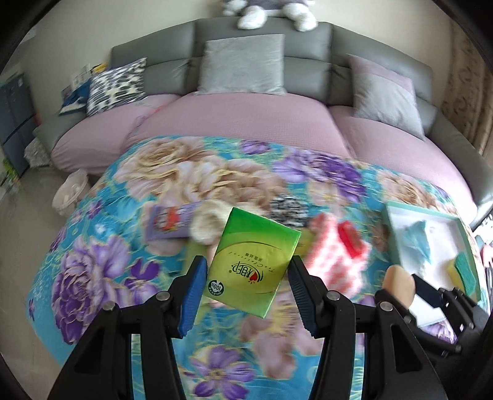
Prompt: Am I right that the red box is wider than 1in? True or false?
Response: Not in this picture

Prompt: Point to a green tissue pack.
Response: <252, 262>

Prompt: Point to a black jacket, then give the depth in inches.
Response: Can't see any black jacket

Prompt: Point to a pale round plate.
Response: Not in this picture

